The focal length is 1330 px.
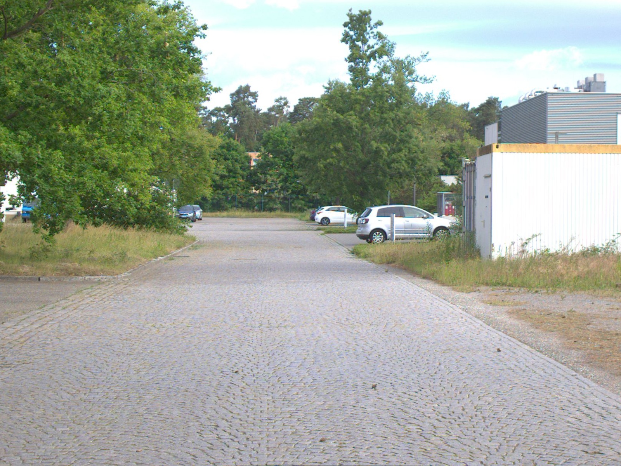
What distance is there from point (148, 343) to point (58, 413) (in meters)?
4.97

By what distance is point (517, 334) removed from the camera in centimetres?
1591

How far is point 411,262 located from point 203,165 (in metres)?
24.4

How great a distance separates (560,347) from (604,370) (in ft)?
6.68

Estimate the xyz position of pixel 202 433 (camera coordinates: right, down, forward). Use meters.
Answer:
(-0.72, 1.34, 8.92)

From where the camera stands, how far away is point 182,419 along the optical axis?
9.57m

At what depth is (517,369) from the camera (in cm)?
1244

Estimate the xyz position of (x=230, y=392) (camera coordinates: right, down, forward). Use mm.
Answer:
(-663, 1314, 11048)

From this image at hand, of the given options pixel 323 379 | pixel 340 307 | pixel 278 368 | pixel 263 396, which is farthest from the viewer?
pixel 340 307

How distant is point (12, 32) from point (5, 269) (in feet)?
17.7

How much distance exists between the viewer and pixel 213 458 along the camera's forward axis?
26.7 feet

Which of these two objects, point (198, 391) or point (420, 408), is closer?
point (420, 408)

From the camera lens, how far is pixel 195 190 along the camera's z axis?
55.6m

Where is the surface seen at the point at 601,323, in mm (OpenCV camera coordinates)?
(3832, 1181, 17465)

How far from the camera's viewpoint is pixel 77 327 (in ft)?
54.7

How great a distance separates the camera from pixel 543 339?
15287 millimetres

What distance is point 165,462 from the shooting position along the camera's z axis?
8.03m

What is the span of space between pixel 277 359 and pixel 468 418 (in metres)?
3.84

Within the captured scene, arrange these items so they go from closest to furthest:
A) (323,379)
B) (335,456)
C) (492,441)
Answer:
(335,456) < (492,441) < (323,379)

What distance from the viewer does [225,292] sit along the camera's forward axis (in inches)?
927

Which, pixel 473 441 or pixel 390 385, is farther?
pixel 390 385

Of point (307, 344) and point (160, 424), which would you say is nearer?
point (160, 424)

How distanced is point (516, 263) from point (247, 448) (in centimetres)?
1839
